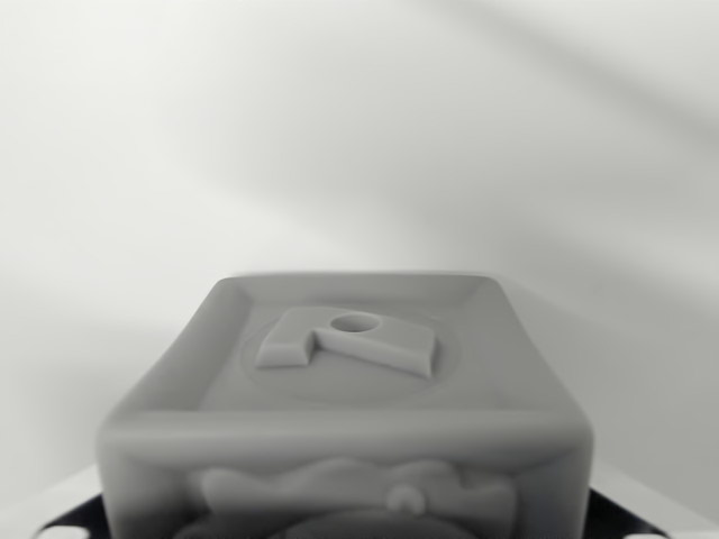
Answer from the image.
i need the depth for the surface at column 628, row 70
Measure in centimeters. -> Depth: 9.9 cm.
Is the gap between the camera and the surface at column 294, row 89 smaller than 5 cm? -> No
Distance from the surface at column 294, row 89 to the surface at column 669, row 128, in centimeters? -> approx 6.7 cm
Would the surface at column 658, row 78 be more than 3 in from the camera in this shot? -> Yes
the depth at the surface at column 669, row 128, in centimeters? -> The camera is 10.2 cm from the surface at column 669, row 128.
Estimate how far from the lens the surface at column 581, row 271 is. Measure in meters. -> Maybe 0.110 m.
